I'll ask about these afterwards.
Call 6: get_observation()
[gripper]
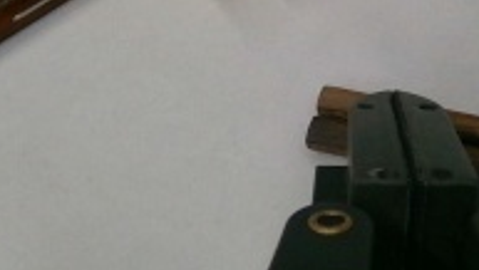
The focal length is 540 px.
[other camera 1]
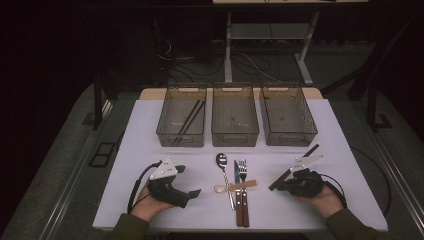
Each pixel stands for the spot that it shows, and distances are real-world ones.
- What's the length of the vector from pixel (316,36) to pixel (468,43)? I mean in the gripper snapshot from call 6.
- 4 centimeters.
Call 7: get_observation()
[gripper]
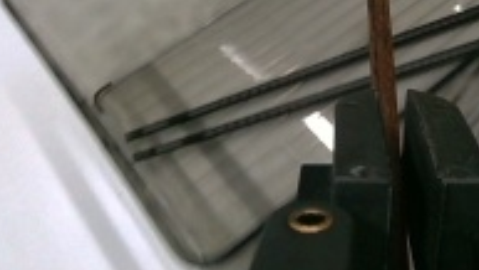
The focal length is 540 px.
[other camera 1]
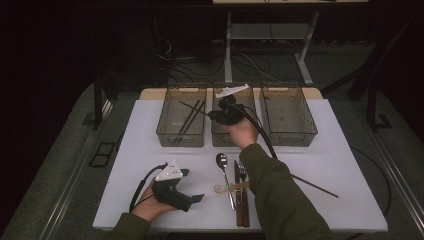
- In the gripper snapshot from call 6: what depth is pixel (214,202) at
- 12 centimeters.
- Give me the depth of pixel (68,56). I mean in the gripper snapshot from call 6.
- 15 centimeters.
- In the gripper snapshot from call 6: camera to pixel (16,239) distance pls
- 13 centimeters.
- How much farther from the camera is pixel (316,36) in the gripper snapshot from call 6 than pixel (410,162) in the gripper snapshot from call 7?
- 4 centimeters.
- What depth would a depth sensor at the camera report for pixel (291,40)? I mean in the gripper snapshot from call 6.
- 13 centimeters.
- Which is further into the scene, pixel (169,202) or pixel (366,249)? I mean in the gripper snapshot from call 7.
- Pixel (169,202).
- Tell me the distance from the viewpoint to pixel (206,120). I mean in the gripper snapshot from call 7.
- 26 centimeters.
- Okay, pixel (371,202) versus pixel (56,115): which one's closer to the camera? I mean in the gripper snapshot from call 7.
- Pixel (371,202).
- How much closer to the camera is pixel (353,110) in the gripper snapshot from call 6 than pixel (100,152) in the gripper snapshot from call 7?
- 18 centimeters.
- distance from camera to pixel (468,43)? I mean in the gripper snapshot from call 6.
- 11 centimeters.
